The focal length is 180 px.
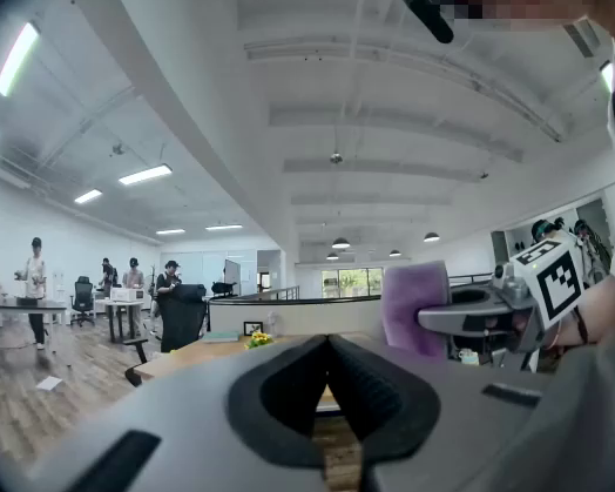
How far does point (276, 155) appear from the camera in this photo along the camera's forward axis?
10.985 ft

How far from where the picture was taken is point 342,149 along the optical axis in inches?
128.73

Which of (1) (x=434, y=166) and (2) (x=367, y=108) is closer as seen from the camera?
(2) (x=367, y=108)

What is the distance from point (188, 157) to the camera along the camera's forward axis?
9.785ft

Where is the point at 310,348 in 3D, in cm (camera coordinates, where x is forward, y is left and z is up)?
(9.3, -0.1, -5.8)

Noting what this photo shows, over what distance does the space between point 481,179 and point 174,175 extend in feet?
26.14

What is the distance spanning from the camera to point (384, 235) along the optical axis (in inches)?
242.53

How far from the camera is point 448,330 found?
0.15 m

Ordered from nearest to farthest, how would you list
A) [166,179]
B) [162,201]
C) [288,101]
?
[288,101] < [166,179] < [162,201]

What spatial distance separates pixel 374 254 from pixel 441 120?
457.8 cm

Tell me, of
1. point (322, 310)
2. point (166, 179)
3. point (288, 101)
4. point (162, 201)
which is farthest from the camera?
point (162, 201)

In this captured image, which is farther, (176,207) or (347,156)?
(176,207)

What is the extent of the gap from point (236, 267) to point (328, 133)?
3919mm

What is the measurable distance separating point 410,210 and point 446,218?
4.512 ft

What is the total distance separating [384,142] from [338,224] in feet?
10.98

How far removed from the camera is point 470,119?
1.96 meters

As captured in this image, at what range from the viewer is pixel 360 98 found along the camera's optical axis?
2107 mm

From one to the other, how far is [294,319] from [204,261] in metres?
5.40

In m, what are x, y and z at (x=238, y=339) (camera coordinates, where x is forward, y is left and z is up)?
(1.133, 0.495, -0.659)

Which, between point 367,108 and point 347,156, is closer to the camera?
point 367,108

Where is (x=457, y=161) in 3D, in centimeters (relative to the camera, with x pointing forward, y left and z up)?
(314.4, -352.7, 207.2)

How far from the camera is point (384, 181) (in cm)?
417.8

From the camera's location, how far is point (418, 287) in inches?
7.46
